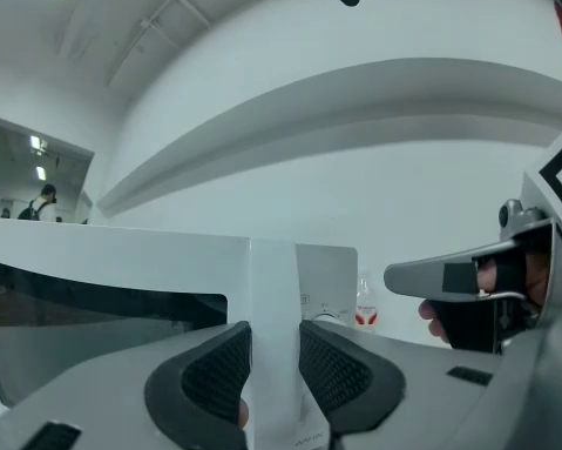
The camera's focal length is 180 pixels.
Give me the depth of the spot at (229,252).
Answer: 120 mm.
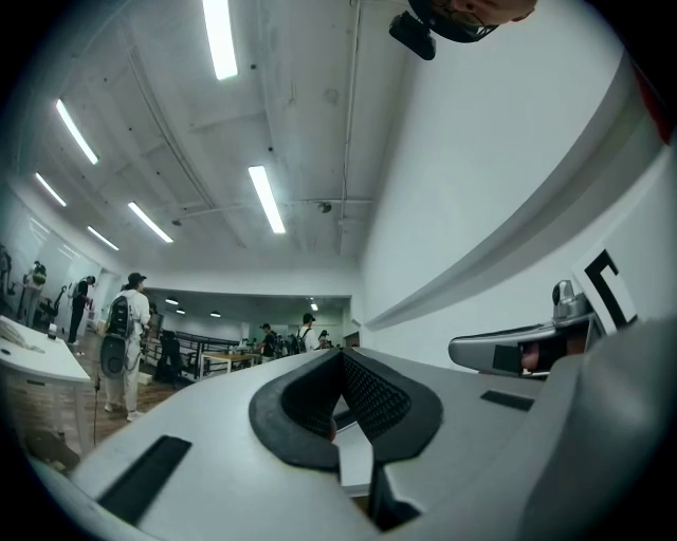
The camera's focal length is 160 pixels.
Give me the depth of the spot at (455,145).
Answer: 595 mm.
